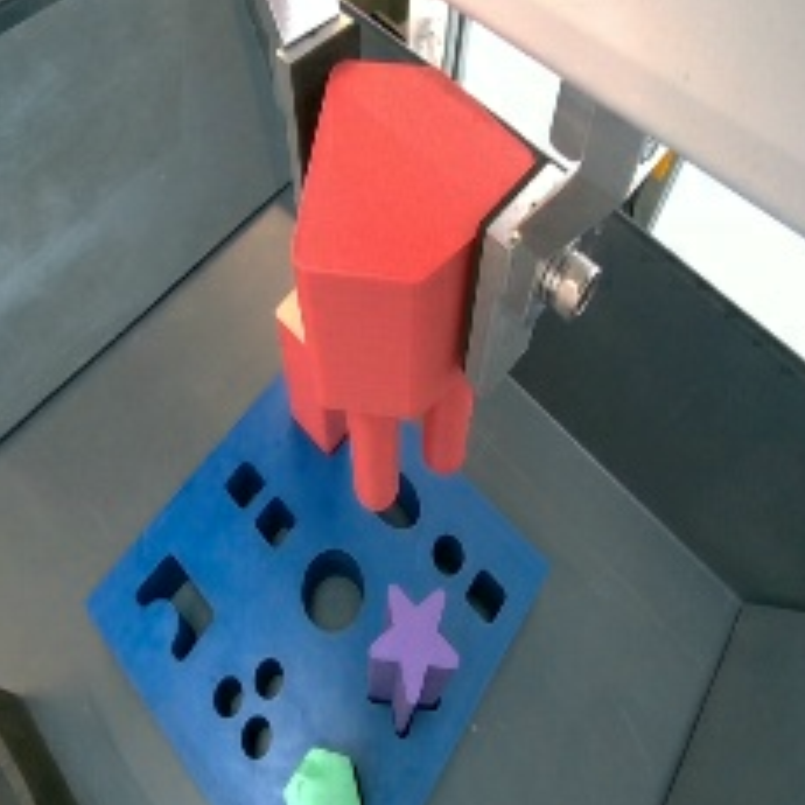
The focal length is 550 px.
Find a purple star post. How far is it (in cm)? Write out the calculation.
Location: (411, 663)
Edges: (369, 659), (456, 659)
Size in pixels = 456 − 369 = 87 px
Real size ≈ 4.3 cm
Distance = focal length × real size ÷ size in pixels = 550 × 4.3 ÷ 87 = 27.2 cm
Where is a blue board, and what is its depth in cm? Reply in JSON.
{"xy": [232, 614], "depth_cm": 36.8}
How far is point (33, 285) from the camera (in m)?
0.47
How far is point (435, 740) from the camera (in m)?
0.34
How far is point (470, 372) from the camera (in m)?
0.14
